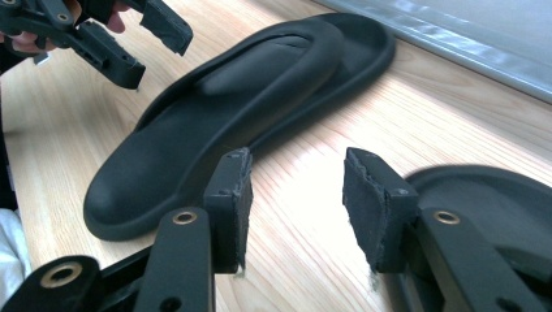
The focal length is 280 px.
At its longest, the black slipper at pixel <292, 72> measures roughly 28 cm.
